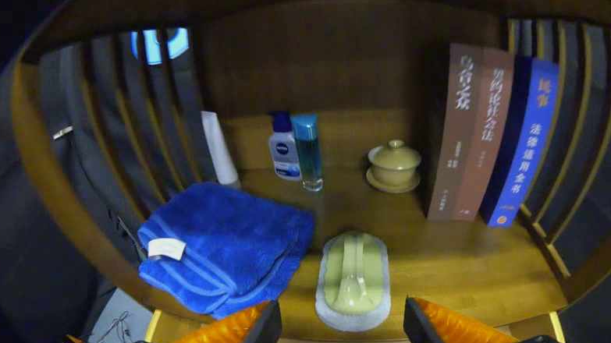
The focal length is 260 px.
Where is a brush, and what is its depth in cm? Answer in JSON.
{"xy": [353, 282], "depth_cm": 21.2}
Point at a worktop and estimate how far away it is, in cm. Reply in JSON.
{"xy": [462, 262], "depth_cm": 27.8}
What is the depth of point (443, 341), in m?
0.09
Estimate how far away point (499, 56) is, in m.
0.18
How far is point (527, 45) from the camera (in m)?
0.24
